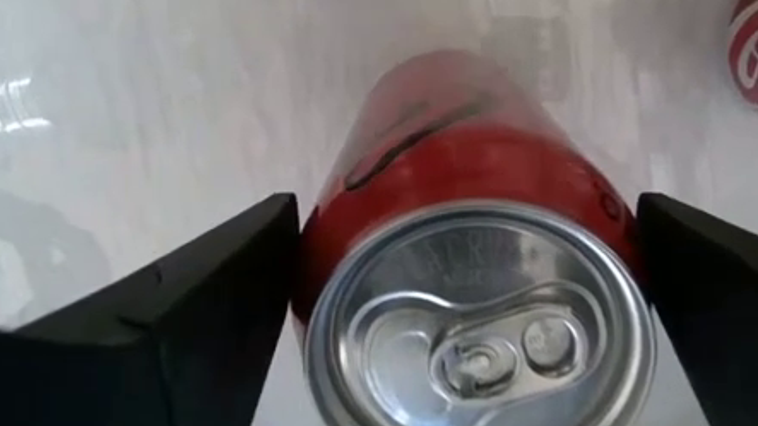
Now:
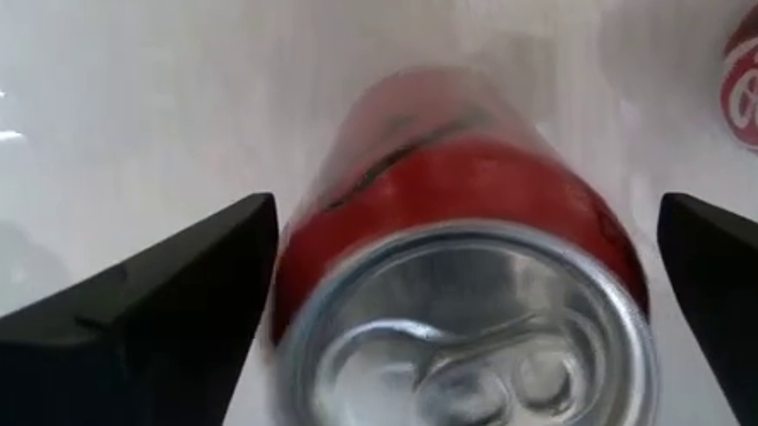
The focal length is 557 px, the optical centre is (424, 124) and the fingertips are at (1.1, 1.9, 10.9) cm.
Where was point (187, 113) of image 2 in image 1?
[209, 94]
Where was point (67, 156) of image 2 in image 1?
[95, 141]
